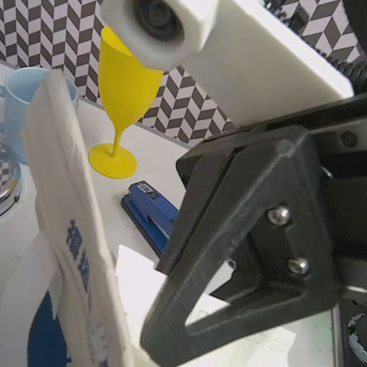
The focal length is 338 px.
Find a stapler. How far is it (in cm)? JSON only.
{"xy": [147, 213], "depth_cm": 43.8}
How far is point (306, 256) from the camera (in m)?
0.13
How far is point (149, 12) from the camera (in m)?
0.12
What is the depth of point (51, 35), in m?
0.61
